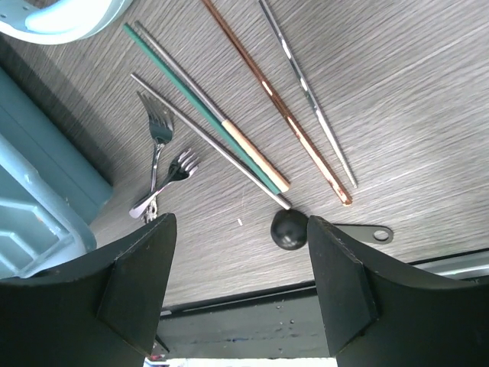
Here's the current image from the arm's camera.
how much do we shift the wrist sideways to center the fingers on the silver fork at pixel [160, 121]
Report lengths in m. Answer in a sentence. The lateral offset of the silver fork at pixel [160, 121] from the gripper fingertips is 0.077 m left.
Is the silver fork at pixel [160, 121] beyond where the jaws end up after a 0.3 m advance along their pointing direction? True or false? false
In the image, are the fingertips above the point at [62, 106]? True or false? False.
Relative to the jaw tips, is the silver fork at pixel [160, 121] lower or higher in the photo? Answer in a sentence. In the photo, the silver fork at pixel [160, 121] appears higher than the jaw tips.
